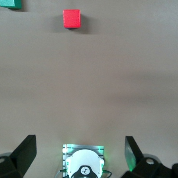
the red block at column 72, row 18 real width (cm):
5.4
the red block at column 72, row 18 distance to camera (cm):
45.9
